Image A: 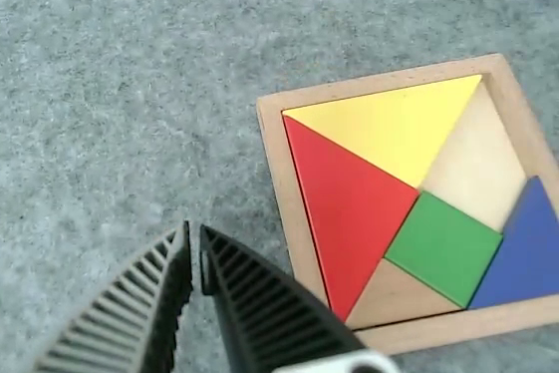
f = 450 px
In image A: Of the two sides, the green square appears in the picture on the right.
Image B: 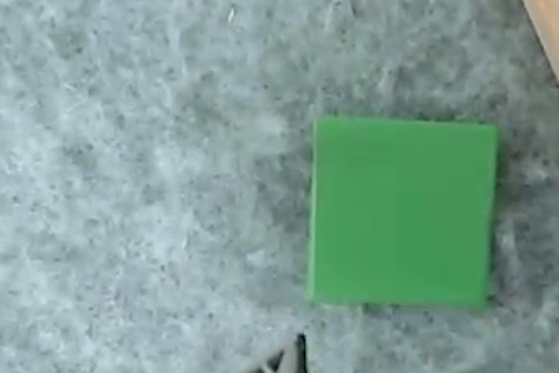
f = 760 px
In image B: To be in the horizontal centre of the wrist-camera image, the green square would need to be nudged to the left.
